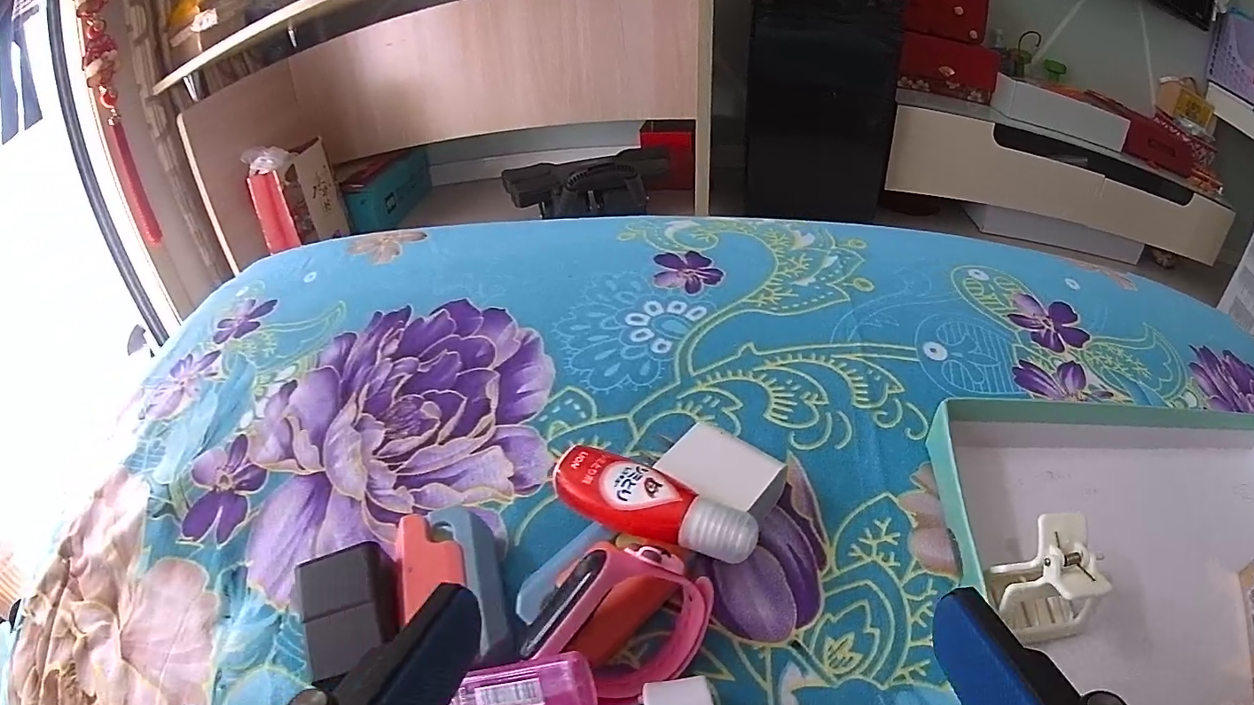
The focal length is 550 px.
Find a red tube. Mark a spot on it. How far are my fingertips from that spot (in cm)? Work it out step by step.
Where the fingertips would meet: pixel (702, 570), depth: about 13.1 cm
Red tube: pixel (611, 489), depth: about 18.8 cm
Forward = object depth - fingertip depth = 18.8 - 13.1 = 5.7 cm
Right of the fingertips: about -3.2 cm
Down from the fingertips: about -1.3 cm
Distance = sqrt(forward^2 + right^2 + down^2) = sqrt(5.7^2 + (-3.2)^2 + (-1.3)^2) = 6.7 cm
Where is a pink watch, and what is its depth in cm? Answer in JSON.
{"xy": [606, 565], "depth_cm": 16.0}
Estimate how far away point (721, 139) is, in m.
1.302
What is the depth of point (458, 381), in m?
0.273
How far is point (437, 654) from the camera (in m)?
0.085
